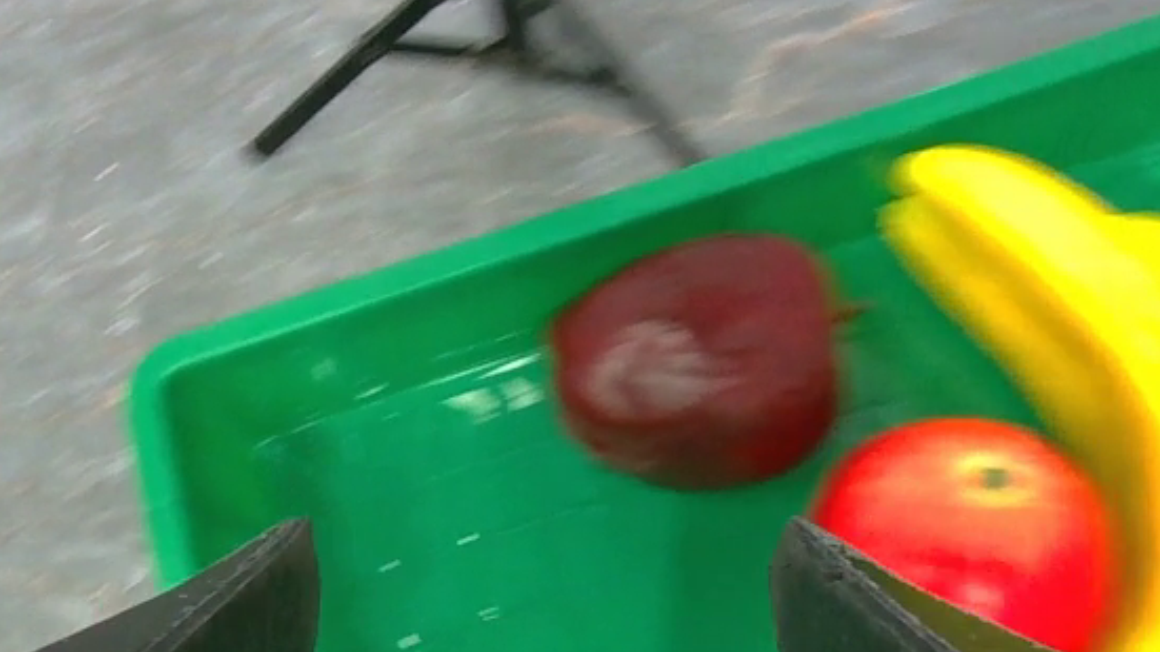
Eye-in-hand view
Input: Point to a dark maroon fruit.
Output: (x=697, y=358)
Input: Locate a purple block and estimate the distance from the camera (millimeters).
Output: I don't see a purple block.
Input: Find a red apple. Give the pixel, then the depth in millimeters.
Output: (x=971, y=526), 211 mm
